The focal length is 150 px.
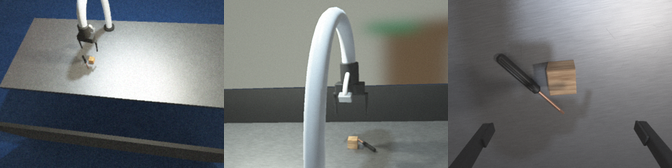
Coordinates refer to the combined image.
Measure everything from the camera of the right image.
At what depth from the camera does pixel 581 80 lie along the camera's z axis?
0.755 ft

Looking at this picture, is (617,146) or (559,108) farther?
(617,146)

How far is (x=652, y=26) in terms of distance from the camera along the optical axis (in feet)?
0.637

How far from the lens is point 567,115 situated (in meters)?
0.261

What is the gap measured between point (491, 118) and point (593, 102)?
179 millimetres

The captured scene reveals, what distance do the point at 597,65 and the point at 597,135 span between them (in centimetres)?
13.7

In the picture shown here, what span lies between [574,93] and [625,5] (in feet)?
0.404

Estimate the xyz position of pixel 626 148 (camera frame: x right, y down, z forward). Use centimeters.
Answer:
(12.9, 12.6, 29.7)

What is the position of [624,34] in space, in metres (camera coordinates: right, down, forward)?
(0.084, -0.065, 0.199)

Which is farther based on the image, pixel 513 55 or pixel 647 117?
pixel 647 117

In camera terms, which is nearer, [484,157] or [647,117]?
[647,117]

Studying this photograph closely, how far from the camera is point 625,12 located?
187 mm

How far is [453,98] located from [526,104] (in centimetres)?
11.9

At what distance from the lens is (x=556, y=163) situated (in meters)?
0.320

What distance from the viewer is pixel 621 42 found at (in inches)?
8.02

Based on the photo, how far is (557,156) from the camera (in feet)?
1.015

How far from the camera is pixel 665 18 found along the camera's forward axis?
18.9 centimetres
